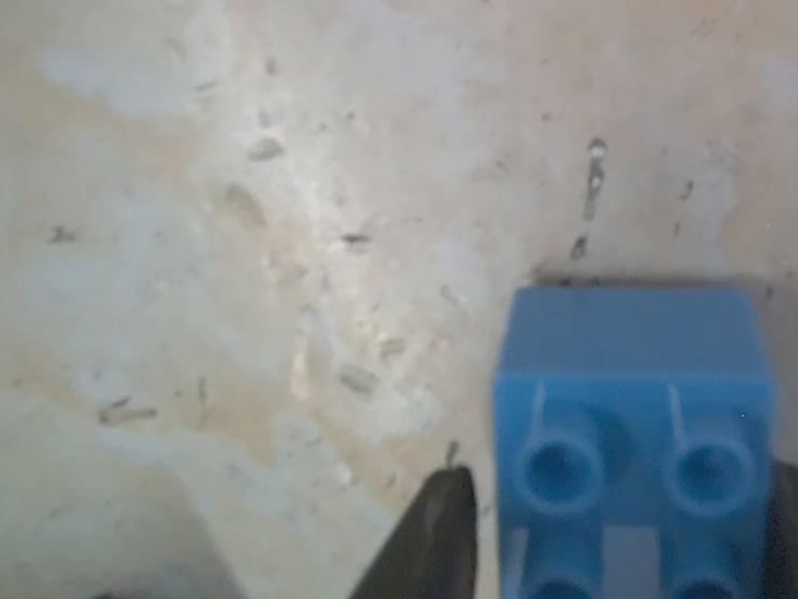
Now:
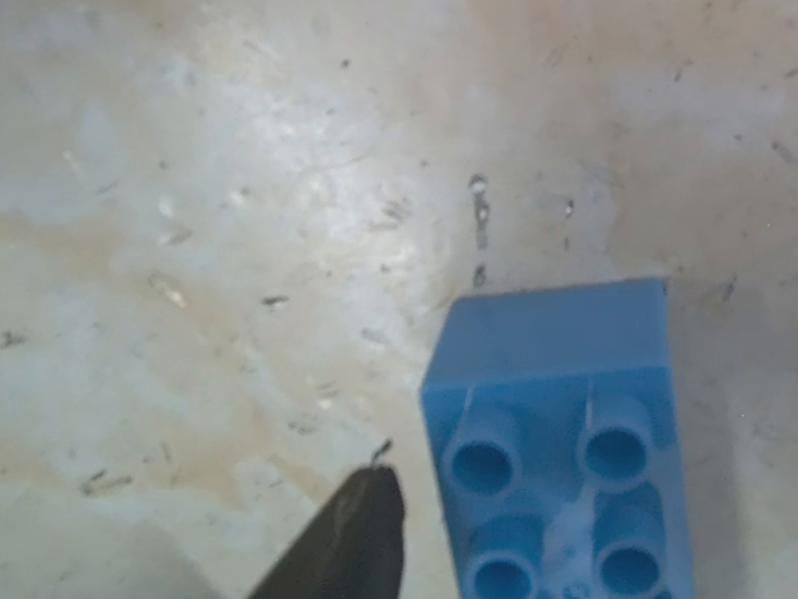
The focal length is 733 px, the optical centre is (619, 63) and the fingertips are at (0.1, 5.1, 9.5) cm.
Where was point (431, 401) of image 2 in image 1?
[506, 385]
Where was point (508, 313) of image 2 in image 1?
[608, 303]
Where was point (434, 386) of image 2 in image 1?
[514, 371]
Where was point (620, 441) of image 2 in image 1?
[713, 464]
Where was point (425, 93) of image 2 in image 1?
[561, 42]
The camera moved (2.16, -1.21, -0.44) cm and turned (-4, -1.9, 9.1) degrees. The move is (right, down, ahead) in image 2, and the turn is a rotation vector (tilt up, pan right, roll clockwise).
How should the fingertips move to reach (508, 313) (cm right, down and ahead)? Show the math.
Match in image 1: (608, 303)
Lens distortion: small
With the camera's turn undone = (608, 303) rotated by (4, 1.9, -9.1) degrees = (666, 245)
Disparity in x = 666 - 508 = 158 px
Pixels from centre = 666 - 619 = 47 px
Depth = (focal length * move right - pixels from centre * move ahead) / disparity = (733 * 2.16 - 47 * (-0.44)) / 158 = (1583.28 - (-20.68)) / 158 = 1603.96 / 158 = 10.2 cm
Right of the camera ~ -1.5 cm
Down from the camera ~ 3.2 cm
From the fingertips = (right, down, depth) - fingertips = (-1.5, 3.2, 10.2) - (0.1, 5.1, 9.5) = (-1.6, -1.9, 0.7) cm
Between the fingers? maybe
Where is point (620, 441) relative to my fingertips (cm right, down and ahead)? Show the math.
Match in image 1: (713, 464)
Lens distortion: small
With the camera's turn undone = (713, 464) rotated by (4, 1.9, -9.1) degrees = (791, 381)
Disparity in x = 791 - 620 = 171 px
Pixels from centre = 791 - 619 = 172 px
Depth = (focal length * move right - pixels from centre * move ahead) / disparity = (733 * 2.16 - 172 * (-0.44)) / 171 = (1583.28 - (-75.68)) / 171 = 1658.96 / 171 = 9.7 cm
Right of the camera ~ 0.0 cm
Down from the camera ~ 4.6 cm
From the fingertips = (right, down, depth) - fingertips = (0.0, 4.6, 9.7) - (0.1, 5.1, 9.5) = (-0.1, -0.5, 0.2) cm
Between the fingers? yes
